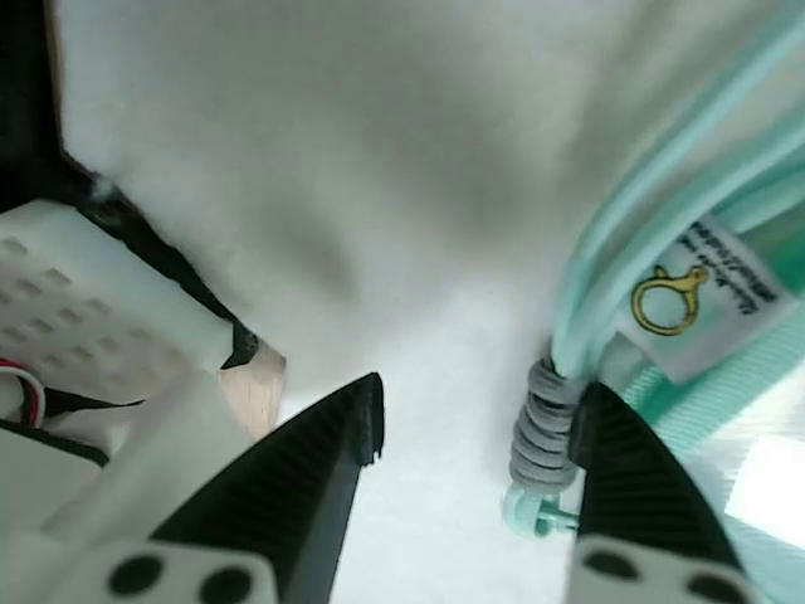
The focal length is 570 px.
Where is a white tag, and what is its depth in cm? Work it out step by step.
Location: (705, 296)
Edges: (648, 358), (752, 254)
Span in the image = √((752 - 648)² + (358 - 254)²) = 147 px
Actual span ≈ 3.1 cm
Distance = focal length · actual span / span in the image = 570 · 3.1 / 147 = 12.0 cm
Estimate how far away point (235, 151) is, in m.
0.128
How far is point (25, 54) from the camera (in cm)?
12.1
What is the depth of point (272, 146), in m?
0.126
